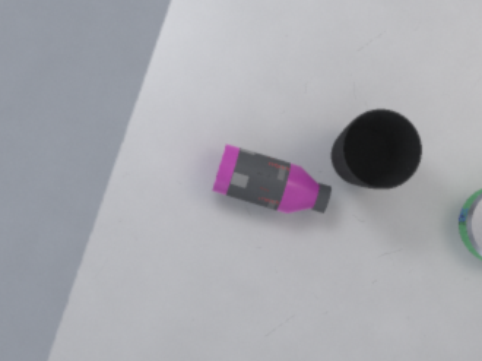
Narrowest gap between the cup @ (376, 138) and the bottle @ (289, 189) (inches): 0.6 in
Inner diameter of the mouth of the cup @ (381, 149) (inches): 2.9 in
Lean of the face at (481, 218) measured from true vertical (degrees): 89°
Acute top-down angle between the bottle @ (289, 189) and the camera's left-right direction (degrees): 17°
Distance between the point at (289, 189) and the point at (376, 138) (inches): 5.0 in
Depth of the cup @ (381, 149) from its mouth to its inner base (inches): 4.0 in
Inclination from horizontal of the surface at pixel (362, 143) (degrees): 0°
